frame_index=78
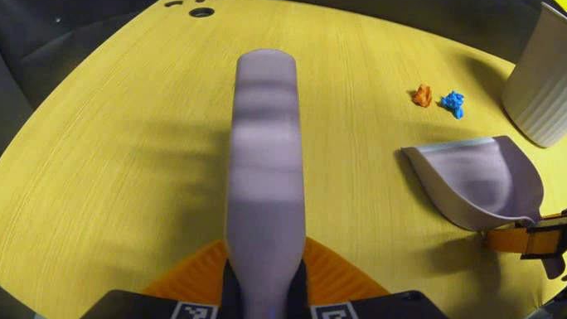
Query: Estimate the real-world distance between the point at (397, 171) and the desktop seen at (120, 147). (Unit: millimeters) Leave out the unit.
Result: 318
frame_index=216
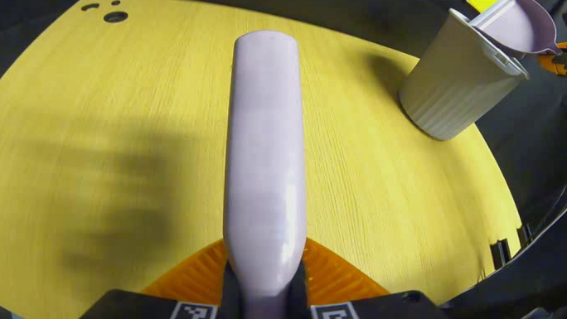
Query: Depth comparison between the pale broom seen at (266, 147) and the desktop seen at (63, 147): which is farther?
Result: desktop
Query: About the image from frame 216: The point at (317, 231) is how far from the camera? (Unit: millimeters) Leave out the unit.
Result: 323
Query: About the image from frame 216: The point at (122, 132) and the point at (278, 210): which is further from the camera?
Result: point at (122, 132)
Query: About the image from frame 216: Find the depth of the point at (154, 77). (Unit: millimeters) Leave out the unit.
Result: 366
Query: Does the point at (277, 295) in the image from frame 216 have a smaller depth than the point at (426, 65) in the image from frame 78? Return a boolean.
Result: True
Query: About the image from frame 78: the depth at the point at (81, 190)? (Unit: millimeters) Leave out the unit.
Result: 217
